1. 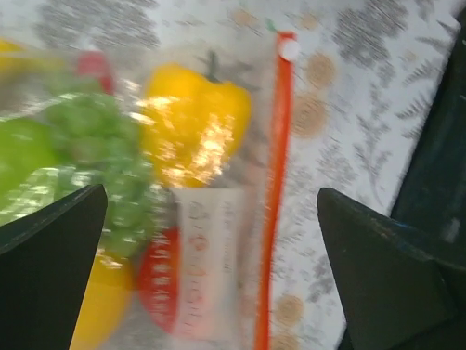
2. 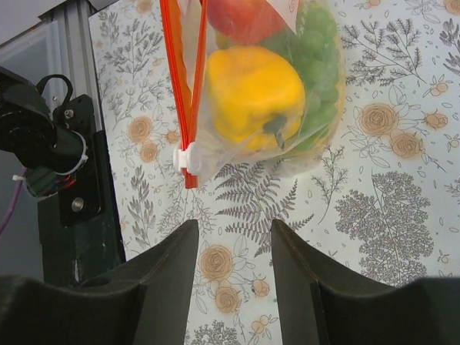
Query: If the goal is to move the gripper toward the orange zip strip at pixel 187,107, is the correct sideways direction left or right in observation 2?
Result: Left
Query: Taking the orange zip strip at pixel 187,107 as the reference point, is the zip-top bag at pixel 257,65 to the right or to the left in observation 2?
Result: Right
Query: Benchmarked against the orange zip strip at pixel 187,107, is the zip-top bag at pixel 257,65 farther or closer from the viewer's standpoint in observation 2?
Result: Farther
